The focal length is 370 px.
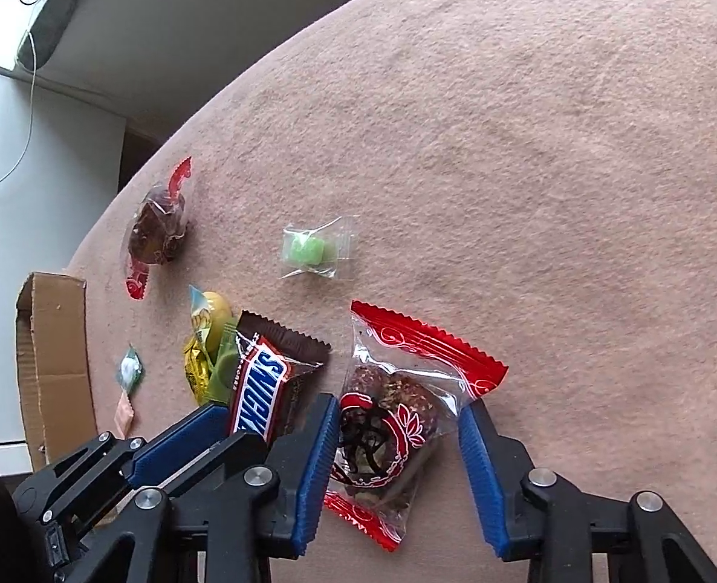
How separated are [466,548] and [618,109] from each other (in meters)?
0.175

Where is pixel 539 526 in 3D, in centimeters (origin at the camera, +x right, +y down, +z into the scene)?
(3.5, 4.7, 5.7)

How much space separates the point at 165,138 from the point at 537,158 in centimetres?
86.4

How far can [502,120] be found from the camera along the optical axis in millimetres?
123

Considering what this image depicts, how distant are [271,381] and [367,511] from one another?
0.063 meters

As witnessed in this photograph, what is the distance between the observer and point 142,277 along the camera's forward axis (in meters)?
0.202

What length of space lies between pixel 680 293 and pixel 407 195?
0.106 meters

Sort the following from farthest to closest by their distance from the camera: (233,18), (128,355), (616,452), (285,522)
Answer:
(233,18), (128,355), (616,452), (285,522)

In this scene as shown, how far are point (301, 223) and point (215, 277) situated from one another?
0.063 meters

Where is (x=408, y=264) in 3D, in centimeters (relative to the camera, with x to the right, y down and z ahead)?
(1.8, -1.0, 13.7)

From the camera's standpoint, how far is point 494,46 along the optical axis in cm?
12.6

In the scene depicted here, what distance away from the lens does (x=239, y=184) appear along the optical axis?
0.190 meters

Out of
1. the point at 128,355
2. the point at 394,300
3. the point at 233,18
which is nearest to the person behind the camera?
the point at 394,300

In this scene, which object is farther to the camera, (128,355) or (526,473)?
(128,355)

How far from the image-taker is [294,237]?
0.494 feet

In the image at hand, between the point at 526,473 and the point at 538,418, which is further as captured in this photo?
the point at 538,418

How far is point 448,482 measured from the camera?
12.0 centimetres

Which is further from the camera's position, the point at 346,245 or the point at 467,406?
the point at 346,245

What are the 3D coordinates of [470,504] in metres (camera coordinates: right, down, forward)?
(0.039, 0.076, 0.114)

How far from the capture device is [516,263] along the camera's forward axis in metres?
0.117

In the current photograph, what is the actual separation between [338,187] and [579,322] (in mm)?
110

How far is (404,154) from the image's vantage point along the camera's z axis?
0.143 meters

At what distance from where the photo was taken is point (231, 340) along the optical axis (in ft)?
0.524
